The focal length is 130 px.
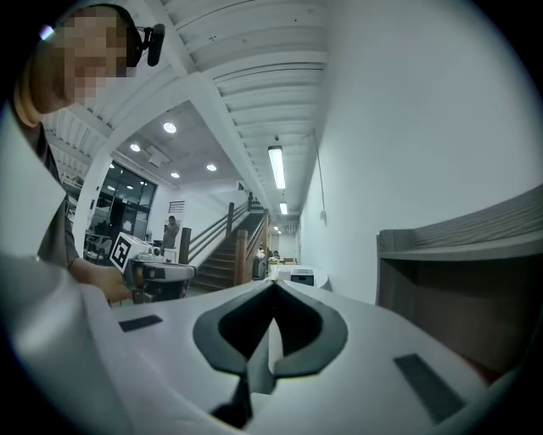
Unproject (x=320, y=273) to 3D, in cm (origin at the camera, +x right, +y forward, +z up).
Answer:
(44.9, 113.4, -54.1)

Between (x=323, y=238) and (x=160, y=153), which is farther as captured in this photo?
(x=160, y=153)

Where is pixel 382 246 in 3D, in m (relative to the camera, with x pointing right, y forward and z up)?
(0.255, 0.244, -0.070)

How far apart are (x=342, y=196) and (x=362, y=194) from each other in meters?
0.270

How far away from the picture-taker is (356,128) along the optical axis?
0.519 metres

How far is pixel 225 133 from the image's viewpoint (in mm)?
1406

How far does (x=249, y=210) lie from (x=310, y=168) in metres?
4.620

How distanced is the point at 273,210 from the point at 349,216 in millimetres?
4198

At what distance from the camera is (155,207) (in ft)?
19.689

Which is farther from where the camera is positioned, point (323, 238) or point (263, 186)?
point (263, 186)

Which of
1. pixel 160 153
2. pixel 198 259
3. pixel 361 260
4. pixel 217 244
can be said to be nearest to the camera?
pixel 361 260

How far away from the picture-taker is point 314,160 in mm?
1709

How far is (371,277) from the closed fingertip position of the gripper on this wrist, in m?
0.587

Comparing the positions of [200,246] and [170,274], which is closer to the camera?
[170,274]

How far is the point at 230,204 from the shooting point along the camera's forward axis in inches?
185.42

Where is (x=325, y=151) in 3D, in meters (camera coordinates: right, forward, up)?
(0.521, 1.158, 0.656)

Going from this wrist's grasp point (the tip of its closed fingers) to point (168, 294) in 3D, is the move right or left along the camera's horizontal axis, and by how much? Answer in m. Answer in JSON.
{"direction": "left", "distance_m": 0.231}

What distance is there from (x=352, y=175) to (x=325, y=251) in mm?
843

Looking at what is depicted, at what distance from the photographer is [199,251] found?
9.664 ft

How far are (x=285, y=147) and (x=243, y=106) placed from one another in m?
0.918

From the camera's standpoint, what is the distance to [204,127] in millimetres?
3945

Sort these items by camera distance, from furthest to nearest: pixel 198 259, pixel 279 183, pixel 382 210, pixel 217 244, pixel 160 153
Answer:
1. pixel 160 153
2. pixel 217 244
3. pixel 198 259
4. pixel 279 183
5. pixel 382 210

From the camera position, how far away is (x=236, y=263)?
2.232 meters

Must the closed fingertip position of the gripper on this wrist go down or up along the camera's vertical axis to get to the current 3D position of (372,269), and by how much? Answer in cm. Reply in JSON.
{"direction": "down", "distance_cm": 17.2}

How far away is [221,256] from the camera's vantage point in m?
3.122

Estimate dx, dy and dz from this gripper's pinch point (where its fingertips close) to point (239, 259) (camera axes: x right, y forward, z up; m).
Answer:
(-0.609, 2.118, -0.724)

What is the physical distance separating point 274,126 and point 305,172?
1.231m
